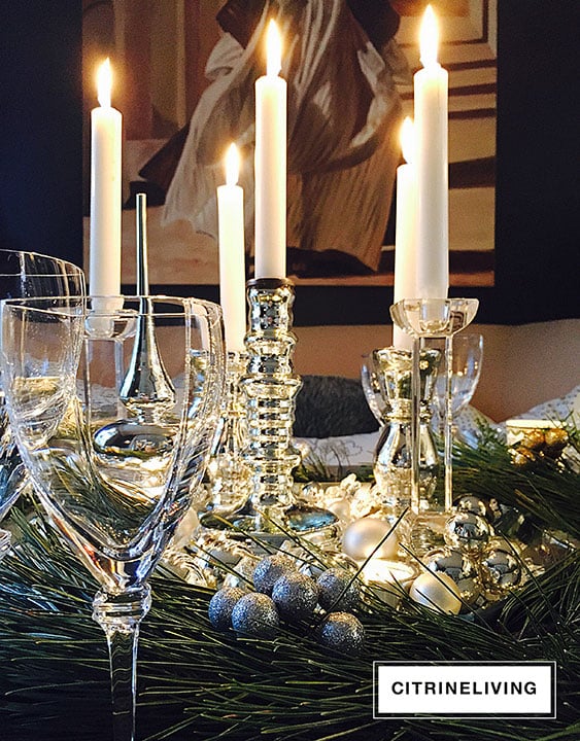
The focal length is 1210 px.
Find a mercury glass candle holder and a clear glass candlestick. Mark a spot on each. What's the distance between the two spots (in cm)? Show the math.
Mercury glass candle holder: at (270, 399), depth ≈ 85.5 cm
Clear glass candlestick: at (434, 327), depth ≈ 81.1 cm
Gap in the image plane ≈ 12.1 cm
Depth gap = 85.5 - 81.1 = 4.4 cm
Total distance = √(gap in the image plane² + depth gap²) = √(12.1² + 4.4²) = 12.9 cm
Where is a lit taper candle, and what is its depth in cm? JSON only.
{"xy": [433, 166], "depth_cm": 83.0}
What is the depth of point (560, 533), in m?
0.869
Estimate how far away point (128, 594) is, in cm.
58.3
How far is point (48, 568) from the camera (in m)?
0.716
